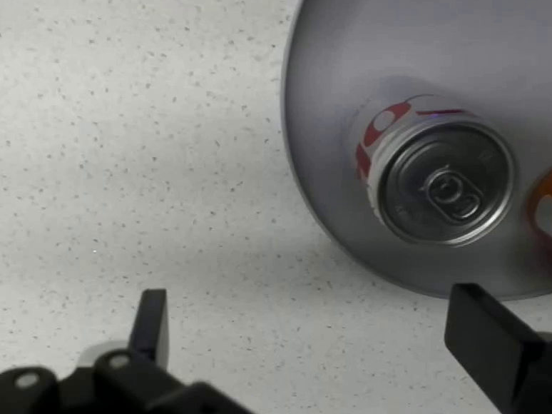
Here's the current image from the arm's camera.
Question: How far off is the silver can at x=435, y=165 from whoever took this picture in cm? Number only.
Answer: 20.7

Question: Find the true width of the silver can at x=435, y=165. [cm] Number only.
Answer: 5.3

